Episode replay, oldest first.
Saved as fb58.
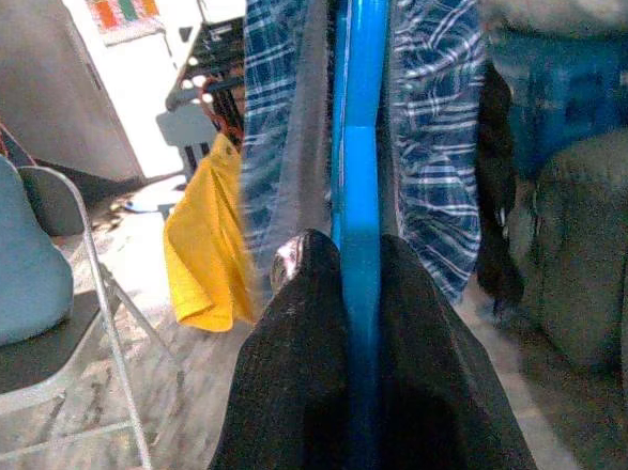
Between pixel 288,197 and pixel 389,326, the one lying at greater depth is pixel 288,197.
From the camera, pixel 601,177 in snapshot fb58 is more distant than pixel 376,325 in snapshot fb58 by 635 mm.
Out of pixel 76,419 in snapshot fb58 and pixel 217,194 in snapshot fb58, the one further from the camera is pixel 76,419 in snapshot fb58.
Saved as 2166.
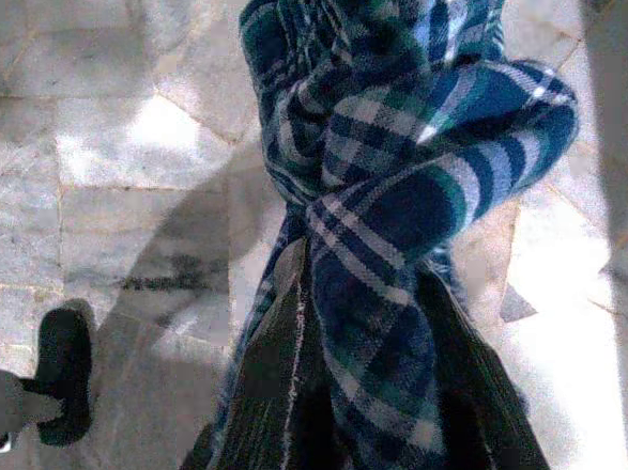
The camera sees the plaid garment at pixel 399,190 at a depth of 62 mm.
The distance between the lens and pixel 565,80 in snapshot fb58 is 802 mm.
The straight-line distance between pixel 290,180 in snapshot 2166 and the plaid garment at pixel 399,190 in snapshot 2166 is 43 mm.
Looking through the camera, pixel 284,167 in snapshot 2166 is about 101 mm away.
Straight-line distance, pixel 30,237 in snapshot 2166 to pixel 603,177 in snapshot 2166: 869 mm.
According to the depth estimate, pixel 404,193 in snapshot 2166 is 62 mm from the camera.
